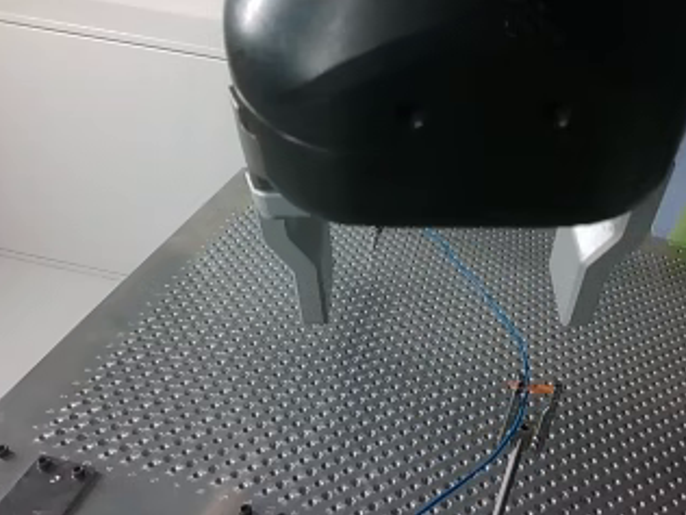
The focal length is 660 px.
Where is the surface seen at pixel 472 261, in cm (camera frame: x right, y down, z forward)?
(18.0, 0.6, 90.8)

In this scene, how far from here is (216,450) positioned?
0.587 m

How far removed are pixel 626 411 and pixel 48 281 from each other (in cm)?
173.7

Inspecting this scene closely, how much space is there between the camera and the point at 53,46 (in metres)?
1.664

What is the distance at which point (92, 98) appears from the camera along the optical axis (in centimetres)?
170.7

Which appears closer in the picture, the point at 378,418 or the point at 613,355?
the point at 378,418

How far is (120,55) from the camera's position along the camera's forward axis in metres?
1.628

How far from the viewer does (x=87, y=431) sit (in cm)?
59.8

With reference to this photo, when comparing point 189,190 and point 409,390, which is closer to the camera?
point 409,390

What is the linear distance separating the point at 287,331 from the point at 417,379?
0.515ft

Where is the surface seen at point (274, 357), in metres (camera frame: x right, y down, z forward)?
(-0.072, 0.106, 0.702)

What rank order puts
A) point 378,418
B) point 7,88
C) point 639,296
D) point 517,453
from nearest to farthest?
point 517,453, point 378,418, point 639,296, point 7,88

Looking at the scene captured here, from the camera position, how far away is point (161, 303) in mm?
767

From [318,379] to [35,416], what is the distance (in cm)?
25.6

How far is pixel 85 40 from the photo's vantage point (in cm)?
163.3

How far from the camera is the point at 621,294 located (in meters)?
0.864

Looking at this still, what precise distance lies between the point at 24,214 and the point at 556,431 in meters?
1.746

